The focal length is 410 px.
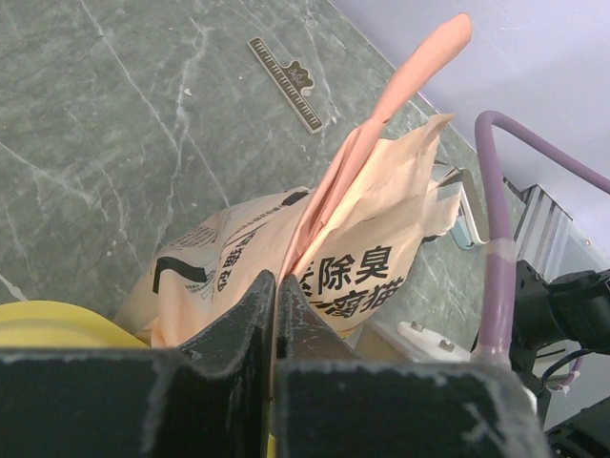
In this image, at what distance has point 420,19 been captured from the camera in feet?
2.169

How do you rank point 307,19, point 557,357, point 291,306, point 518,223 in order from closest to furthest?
point 291,306 < point 557,357 < point 307,19 < point 518,223

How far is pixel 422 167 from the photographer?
0.616ft

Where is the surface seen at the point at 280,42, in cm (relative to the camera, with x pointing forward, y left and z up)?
(56.7, 3.4, 25.7)

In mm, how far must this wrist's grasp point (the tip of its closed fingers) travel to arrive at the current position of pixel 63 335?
173

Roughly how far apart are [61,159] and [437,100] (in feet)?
1.980

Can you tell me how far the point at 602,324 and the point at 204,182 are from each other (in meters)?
0.442

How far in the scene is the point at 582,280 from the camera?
0.456 m

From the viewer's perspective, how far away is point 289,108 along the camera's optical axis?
523 millimetres

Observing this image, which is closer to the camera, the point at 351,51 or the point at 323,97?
the point at 323,97

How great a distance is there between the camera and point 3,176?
0.335 m

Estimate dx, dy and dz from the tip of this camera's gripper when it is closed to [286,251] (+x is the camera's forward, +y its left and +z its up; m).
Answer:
(-0.004, -0.002, 0.011)

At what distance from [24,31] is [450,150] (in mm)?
573

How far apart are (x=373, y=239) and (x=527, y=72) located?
1.888 ft

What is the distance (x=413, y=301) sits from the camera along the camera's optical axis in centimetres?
48.9

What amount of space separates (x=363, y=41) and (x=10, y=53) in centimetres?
48.9

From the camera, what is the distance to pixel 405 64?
0.163 meters

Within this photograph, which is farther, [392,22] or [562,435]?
[392,22]

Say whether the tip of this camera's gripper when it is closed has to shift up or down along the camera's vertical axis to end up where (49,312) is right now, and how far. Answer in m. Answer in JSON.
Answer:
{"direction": "down", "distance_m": 0.032}

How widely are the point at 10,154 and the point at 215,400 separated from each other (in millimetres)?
395

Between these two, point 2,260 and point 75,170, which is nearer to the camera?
point 2,260

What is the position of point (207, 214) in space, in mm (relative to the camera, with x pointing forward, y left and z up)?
(410, 98, 15)

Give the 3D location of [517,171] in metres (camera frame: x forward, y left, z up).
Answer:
(0.735, -0.377, 0.102)

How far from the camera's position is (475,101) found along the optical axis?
69.4 centimetres

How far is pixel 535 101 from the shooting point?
645 millimetres

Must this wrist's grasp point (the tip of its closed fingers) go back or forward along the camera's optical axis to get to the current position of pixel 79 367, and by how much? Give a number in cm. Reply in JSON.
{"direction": "back", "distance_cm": 11.6}

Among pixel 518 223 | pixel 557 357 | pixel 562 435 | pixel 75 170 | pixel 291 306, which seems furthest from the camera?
pixel 518 223
